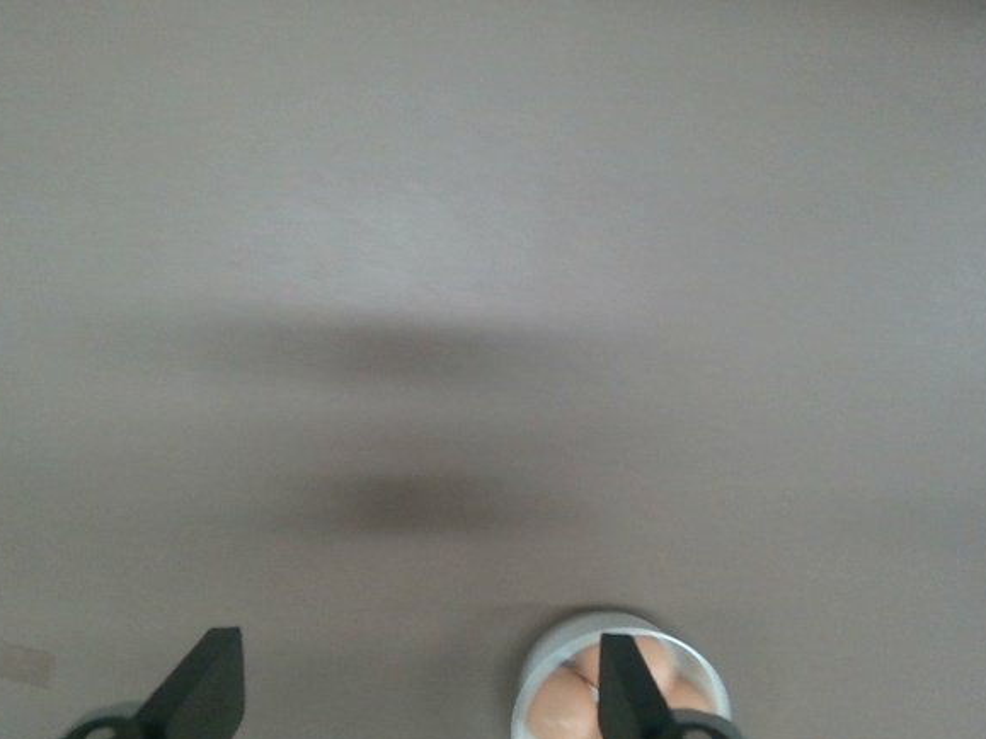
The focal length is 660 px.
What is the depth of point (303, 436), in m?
0.369
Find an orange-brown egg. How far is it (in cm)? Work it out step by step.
Pixel: (562, 710)
Opposite edges: (537, 691), (592, 735)
Size in pixels = √((592 − 537)² + (735 − 691)²) = 70 px
Actual size ≈ 3.8 cm
Depth = focal length × actual size / size in pixels = 660 × 3.8 / 70 = 35.8 cm
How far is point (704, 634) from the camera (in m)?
0.406
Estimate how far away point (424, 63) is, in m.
0.343
